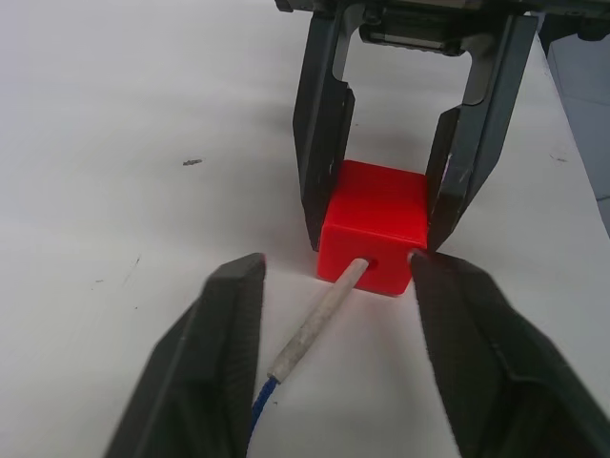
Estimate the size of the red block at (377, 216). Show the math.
Real size ≈ 3.9 cm
Edge pixels: (363, 288), (387, 168)
Size in pixels = √((387 - 363)² + (288 - 168)²) = 122 px
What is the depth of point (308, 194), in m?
0.110
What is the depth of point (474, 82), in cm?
10.5
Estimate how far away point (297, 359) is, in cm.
10.7
